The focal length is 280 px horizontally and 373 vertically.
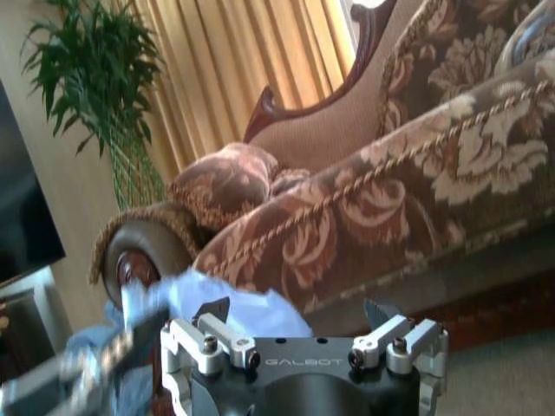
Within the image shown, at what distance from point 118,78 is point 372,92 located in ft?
5.007

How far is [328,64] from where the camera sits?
1975 millimetres

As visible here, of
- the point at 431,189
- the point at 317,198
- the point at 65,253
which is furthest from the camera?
the point at 65,253

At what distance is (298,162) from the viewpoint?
1.482 metres

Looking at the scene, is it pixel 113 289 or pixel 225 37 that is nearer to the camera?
pixel 113 289

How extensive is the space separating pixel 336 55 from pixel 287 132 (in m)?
0.717

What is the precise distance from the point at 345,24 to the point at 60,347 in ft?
8.386

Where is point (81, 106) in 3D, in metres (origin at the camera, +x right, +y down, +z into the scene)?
(-1.239, -0.499, 1.733)

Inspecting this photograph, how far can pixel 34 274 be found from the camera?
6.159ft

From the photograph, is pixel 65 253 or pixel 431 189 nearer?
pixel 431 189

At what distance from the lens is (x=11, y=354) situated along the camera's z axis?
66.02 inches

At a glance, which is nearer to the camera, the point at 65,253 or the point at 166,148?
the point at 65,253

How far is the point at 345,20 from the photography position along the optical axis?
1.951m

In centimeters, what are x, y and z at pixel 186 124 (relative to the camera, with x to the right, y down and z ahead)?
(-81.3, -57.4, 242.0)

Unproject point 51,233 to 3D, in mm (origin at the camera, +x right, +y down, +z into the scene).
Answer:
(-1572, 105, 1915)

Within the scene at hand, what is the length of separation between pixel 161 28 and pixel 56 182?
4.079ft

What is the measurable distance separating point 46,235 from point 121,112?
838 mm

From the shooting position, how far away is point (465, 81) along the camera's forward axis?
3.272 feet

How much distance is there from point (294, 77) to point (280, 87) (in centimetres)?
12.0

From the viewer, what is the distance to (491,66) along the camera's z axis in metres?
0.973

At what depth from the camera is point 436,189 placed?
546 millimetres

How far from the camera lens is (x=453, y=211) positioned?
0.535 meters

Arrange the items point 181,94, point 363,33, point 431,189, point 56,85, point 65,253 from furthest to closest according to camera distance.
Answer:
point 181,94, point 65,253, point 56,85, point 363,33, point 431,189
